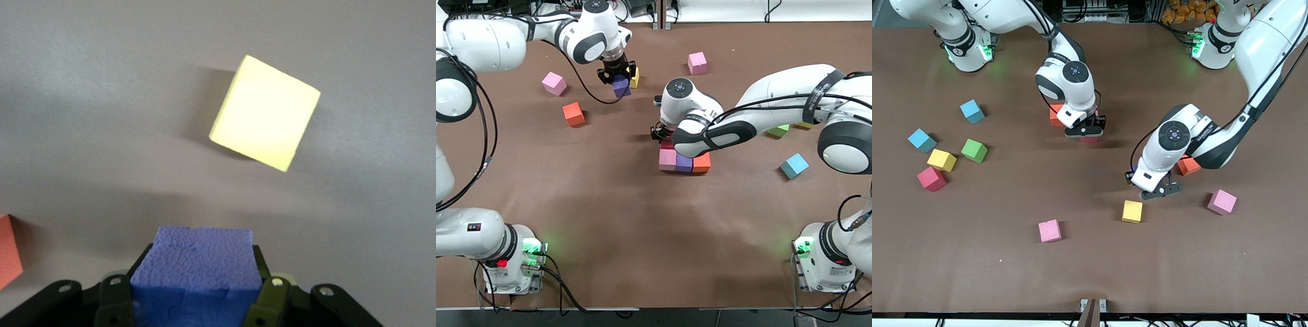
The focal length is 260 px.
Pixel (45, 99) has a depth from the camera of 229 mm.
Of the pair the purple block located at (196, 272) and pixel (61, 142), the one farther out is pixel (61, 142).
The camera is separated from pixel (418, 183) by 261 mm.
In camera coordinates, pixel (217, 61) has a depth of 231 mm.
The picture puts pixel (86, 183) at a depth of 243 mm.
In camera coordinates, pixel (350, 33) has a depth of 233 mm.
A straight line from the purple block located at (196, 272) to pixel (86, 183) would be 171 mm long.
